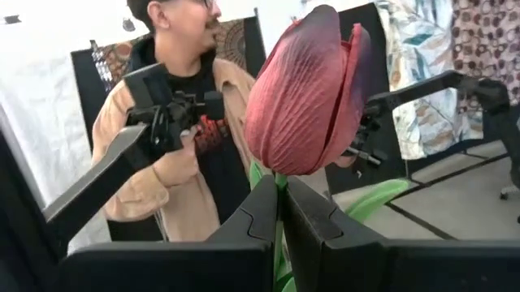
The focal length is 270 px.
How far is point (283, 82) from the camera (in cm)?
9.0
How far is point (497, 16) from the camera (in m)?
2.535
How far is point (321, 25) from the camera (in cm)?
8.8
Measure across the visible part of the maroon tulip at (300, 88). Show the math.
Real size ~ 4.0 cm
Opposite edges: (257, 78), (363, 103)
Size in the image = sqrt((363 - 257)**2 + (103 - 78)**2) = 109 px
